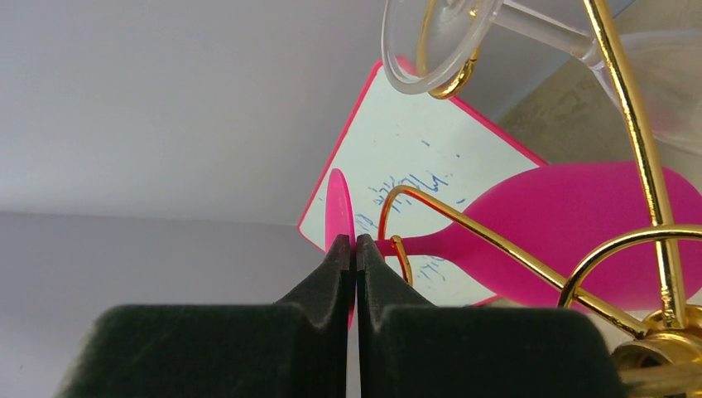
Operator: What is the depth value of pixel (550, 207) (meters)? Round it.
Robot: approximately 0.16 meters
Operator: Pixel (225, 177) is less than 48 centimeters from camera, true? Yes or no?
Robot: no
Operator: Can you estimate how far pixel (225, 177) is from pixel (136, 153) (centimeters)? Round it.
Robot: approximately 14 centimeters
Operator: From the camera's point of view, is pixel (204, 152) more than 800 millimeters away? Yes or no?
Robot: no
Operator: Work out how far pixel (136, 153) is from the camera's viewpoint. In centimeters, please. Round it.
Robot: approximately 55 centimeters
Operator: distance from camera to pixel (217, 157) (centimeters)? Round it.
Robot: approximately 59 centimeters
